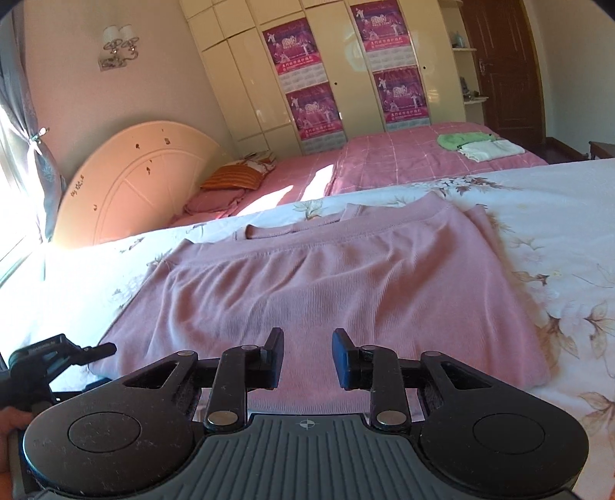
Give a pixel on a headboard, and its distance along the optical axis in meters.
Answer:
[134, 169], 1.274 meters

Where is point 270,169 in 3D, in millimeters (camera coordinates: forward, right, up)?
(1901, -259, 667)

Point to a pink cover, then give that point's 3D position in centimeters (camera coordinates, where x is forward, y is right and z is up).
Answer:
(404, 157), at (123.4, 44.9, 50.8)

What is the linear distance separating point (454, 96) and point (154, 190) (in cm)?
232.3

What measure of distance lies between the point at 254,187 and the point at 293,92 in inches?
41.47

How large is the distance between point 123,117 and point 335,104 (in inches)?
63.47

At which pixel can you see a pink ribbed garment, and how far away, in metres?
(327, 284), 0.298 metres

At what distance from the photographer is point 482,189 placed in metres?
0.342

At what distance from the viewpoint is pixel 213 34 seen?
1.750 m

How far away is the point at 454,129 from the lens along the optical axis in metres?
1.416

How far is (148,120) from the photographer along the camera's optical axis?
56.14 inches

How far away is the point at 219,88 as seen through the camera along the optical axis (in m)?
2.076

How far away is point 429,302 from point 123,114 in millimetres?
1775

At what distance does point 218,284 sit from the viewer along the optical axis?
14.03 inches

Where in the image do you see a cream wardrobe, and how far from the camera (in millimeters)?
(346, 65), 1864 millimeters

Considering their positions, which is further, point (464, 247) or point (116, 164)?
point (116, 164)

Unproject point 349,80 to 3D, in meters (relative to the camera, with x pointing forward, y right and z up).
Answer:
(1.942, 0.332, 1.482)

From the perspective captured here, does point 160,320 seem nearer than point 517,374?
No

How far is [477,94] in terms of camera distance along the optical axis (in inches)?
80.01

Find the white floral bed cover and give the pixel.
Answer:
[557, 215]

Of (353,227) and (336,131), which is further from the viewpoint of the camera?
(336,131)

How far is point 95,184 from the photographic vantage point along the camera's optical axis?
1030 millimetres
